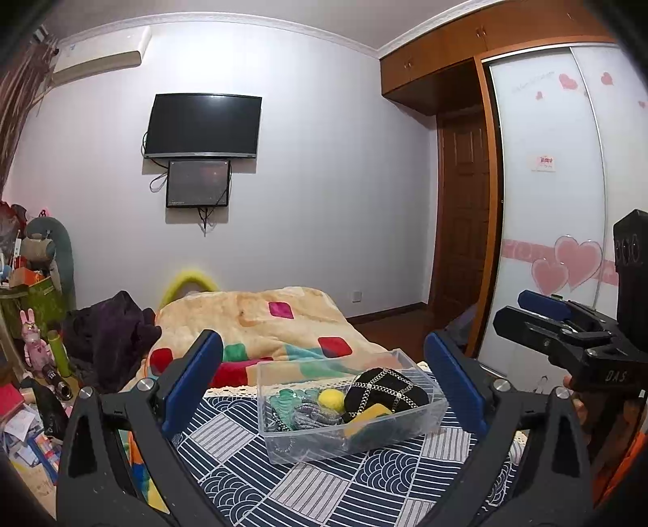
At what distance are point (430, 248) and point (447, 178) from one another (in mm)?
721

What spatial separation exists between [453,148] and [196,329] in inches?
96.26

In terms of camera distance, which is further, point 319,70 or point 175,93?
point 319,70

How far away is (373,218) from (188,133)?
5.031 feet

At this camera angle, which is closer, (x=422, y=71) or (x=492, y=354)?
(x=492, y=354)

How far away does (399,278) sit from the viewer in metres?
2.292

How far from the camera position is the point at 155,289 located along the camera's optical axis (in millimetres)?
1329

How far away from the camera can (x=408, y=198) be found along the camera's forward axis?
2.165m

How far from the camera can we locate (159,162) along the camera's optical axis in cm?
120.3

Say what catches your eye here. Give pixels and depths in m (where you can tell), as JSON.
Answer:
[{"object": "yellow sponge", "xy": [367, 418], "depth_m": 0.270}, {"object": "wardrobe door", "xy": [567, 202]}, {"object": "bed", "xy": [324, 478]}, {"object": "clear plastic bin", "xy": [429, 409]}, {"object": "black pouch", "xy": [385, 391], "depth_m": 0.317}, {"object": "yellow ball", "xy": [330, 397], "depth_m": 0.340}]

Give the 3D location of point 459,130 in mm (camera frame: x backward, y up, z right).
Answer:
(-1870, 1244, 1270)

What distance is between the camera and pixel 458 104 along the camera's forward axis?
5.570ft

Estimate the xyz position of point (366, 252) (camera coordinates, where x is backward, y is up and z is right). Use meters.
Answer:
(-2.043, 0.083, 0.344)

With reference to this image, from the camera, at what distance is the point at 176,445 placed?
0.233 m

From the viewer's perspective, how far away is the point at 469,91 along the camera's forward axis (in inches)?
54.75

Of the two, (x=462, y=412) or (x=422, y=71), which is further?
(x=422, y=71)

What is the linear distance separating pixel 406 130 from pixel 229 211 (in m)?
1.748

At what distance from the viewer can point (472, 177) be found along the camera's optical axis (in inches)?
72.05
